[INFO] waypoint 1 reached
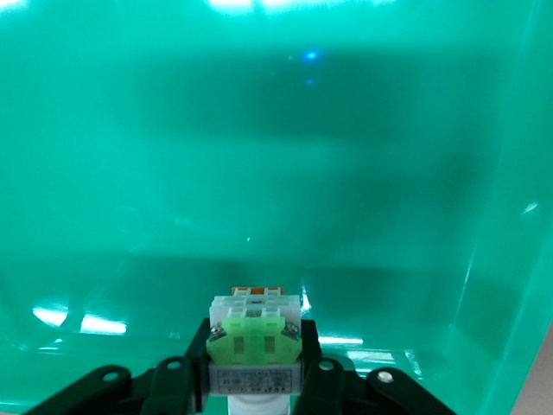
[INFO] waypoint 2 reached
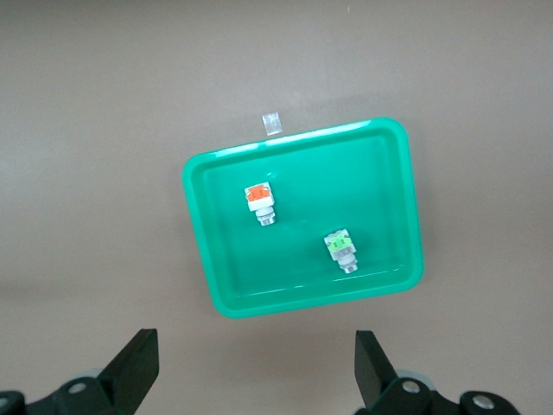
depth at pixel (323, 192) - 51.8 cm
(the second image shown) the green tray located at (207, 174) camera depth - 51.5 cm
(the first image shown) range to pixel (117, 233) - 17.8 cm
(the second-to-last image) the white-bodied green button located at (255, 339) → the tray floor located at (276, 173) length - 7.1 cm
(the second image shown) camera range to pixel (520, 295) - 53.6 cm
